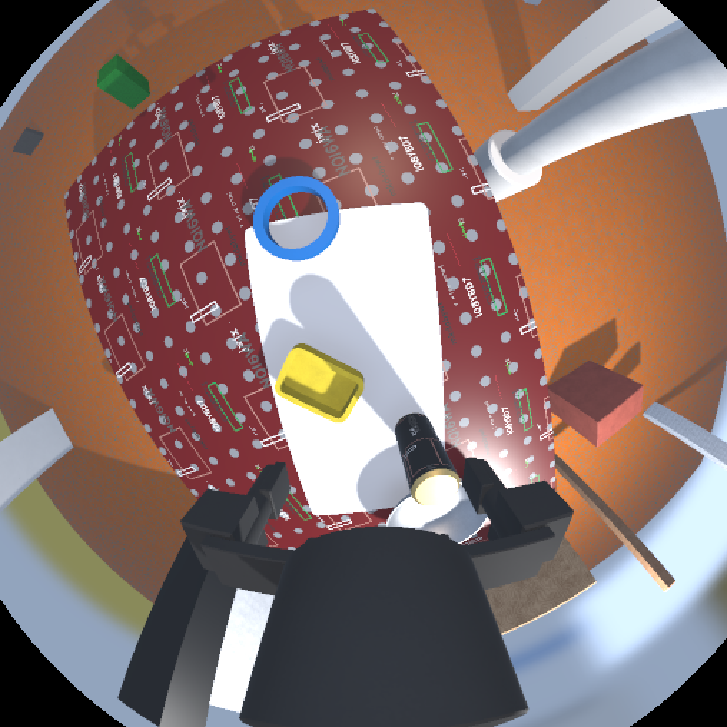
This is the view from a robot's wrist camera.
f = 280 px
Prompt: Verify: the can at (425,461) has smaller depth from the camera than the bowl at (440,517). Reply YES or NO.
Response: YES.

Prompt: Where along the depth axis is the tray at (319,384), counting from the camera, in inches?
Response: Somewhere near 14.2 in.

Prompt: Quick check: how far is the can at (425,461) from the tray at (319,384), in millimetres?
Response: About 167 mm apart.

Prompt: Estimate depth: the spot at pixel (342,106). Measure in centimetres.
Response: I'd say 25.5 cm.

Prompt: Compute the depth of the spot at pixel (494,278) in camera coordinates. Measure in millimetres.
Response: It's 330 mm away.

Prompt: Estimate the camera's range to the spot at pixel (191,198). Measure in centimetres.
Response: The camera is 28.3 cm from the spot at pixel (191,198).

